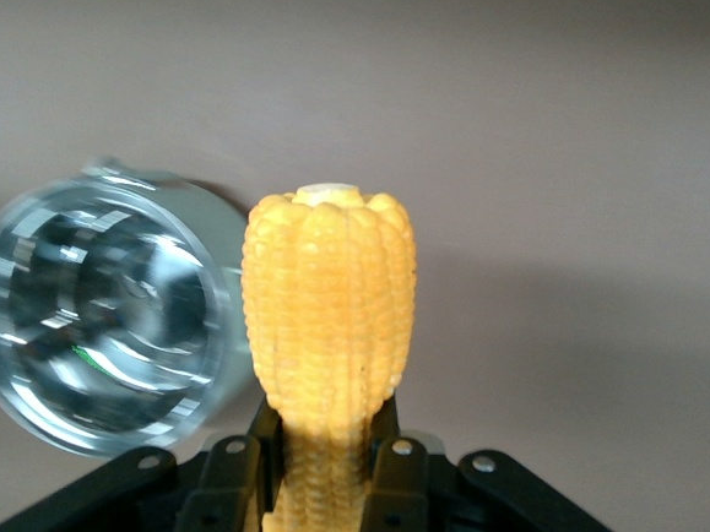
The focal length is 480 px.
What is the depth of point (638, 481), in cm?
47.9
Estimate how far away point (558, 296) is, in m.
0.471
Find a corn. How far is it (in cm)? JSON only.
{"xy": [330, 250], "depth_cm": 11.4}
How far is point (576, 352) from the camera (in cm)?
47.4
